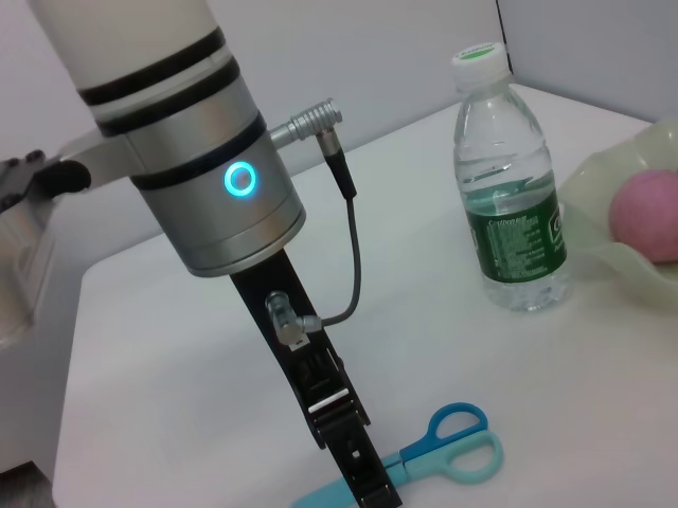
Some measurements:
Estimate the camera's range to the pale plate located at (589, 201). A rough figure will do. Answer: 46 cm
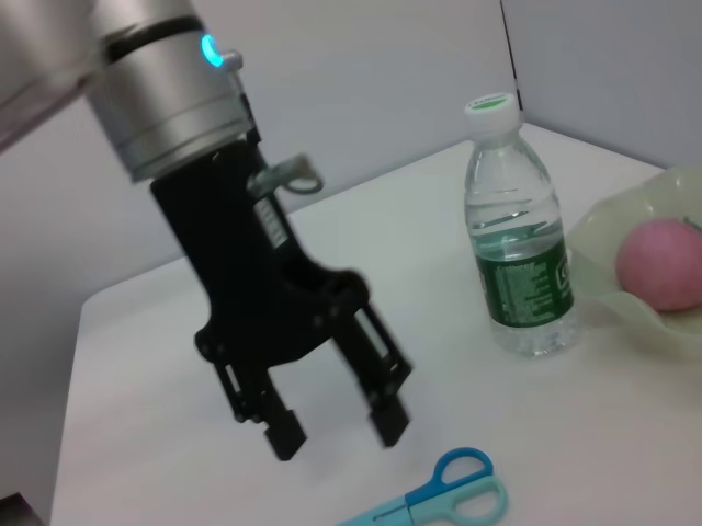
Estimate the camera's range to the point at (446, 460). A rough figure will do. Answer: 40 cm
